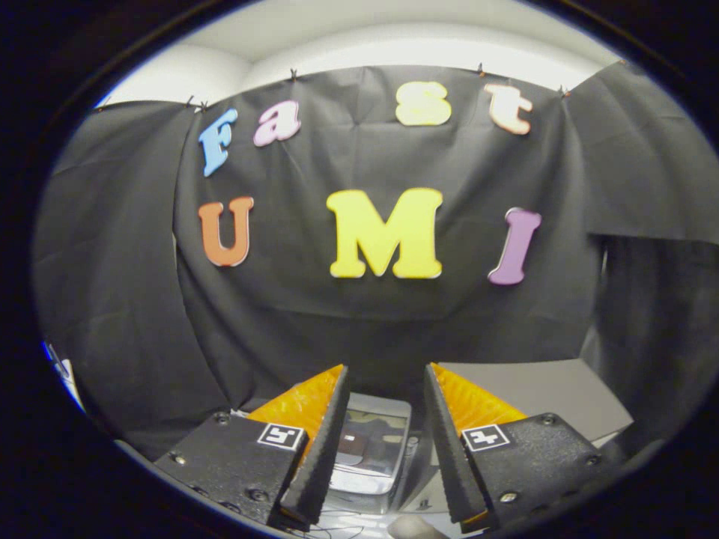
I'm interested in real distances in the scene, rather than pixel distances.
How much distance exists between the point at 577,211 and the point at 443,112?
26.4 centimetres

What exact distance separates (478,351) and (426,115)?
16.86 inches

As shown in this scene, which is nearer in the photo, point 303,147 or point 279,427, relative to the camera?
point 279,427

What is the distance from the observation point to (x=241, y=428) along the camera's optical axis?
0.063m

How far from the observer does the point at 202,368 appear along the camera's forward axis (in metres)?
0.541

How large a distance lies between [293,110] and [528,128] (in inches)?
13.74

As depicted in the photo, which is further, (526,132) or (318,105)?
(318,105)

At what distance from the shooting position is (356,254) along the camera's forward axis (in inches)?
13.34

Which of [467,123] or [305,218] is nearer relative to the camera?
[467,123]

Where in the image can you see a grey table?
[543,389]

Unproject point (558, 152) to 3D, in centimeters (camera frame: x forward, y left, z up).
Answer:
(21.7, -28.1, 20.4)

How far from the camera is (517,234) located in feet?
0.920

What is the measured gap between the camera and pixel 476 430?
0.061 metres

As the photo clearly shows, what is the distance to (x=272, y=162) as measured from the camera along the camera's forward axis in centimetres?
31.8

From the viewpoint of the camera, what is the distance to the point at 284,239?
1.167ft

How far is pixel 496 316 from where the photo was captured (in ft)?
1.069

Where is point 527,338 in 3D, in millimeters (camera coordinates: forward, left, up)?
(326, -286, -140)

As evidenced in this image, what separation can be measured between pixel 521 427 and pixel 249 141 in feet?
1.554
